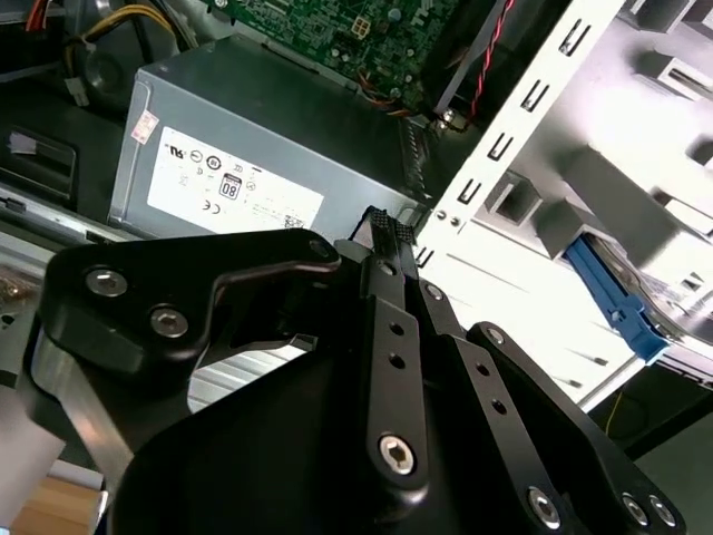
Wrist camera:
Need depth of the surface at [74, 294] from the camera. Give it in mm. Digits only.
67
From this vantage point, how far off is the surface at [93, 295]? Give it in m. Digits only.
0.069
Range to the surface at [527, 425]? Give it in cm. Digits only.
10.2
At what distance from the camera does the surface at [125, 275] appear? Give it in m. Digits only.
0.075
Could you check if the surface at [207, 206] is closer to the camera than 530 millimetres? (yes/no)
yes
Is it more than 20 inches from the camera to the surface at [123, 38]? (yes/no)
no
